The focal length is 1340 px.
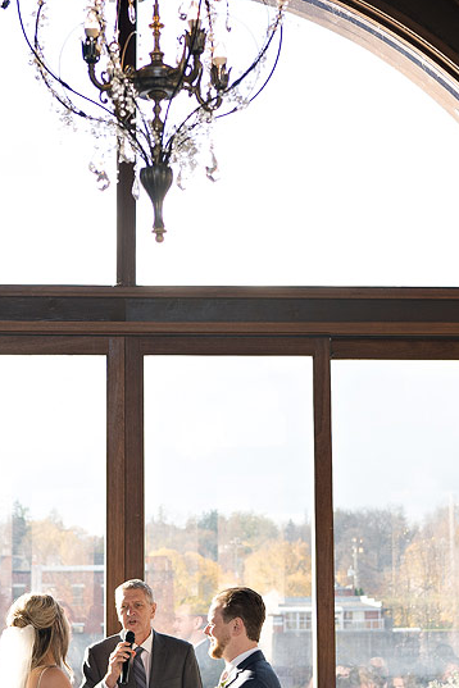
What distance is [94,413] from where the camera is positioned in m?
5.60

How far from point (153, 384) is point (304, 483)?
76 cm

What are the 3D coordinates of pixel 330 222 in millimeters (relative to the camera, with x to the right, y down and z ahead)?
(435, -527, 5844)

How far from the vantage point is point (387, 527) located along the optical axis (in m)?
5.66

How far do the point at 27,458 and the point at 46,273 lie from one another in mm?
792

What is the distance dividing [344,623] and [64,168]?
2.28 meters

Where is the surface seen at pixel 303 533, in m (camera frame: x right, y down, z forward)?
(0.31, 0.80, 5.62)

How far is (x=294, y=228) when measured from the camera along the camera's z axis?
5.82 m

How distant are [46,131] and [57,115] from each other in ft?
6.73

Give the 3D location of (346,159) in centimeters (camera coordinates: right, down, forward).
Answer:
(51, -81, 592)

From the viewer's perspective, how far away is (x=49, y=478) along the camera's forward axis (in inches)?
218

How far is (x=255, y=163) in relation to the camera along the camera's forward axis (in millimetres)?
5891

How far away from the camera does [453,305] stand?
5.78m

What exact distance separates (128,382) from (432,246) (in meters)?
1.46

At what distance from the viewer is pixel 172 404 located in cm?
564

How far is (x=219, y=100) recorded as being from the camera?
11.9 feet

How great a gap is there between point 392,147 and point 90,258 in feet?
4.68

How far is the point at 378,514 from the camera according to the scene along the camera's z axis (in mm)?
5676
